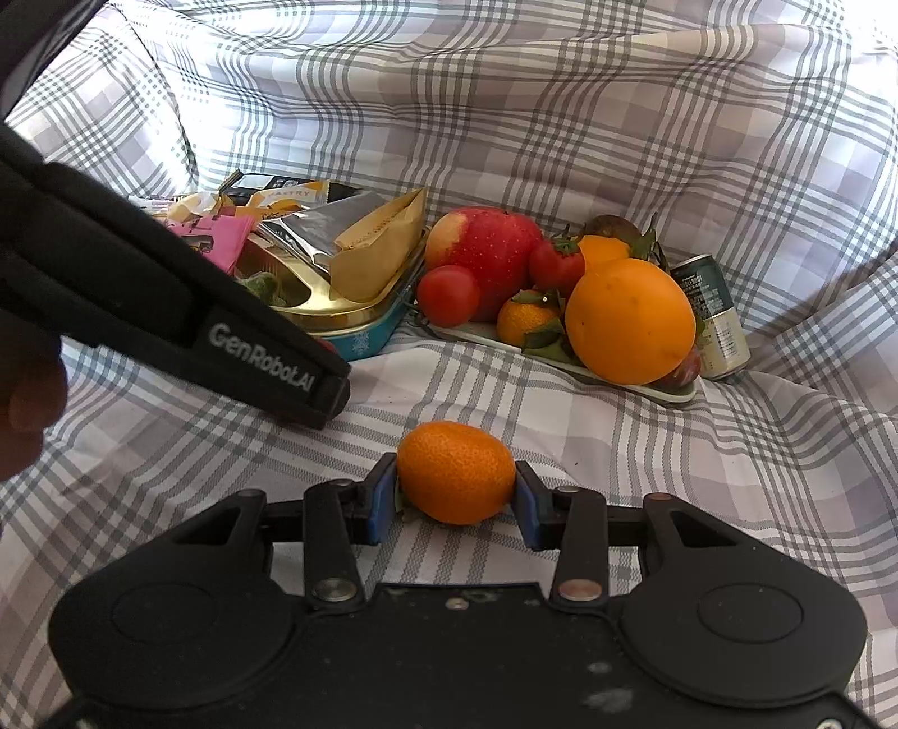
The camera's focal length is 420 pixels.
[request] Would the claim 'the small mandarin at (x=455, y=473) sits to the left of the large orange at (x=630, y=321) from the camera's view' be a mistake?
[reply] No.
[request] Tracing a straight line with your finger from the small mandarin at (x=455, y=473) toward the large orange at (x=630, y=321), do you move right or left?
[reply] Right.
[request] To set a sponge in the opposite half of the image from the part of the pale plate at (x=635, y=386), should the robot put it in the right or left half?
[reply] Left.
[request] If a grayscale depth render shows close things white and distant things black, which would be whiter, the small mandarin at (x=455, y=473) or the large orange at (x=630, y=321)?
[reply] The small mandarin.
